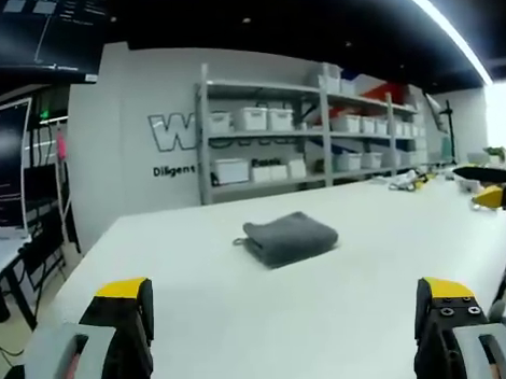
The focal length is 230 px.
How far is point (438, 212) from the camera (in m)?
0.687
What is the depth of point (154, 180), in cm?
240.4
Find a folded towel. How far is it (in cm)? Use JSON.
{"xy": [285, 239], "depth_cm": 46.7}
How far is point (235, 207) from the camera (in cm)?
105.3
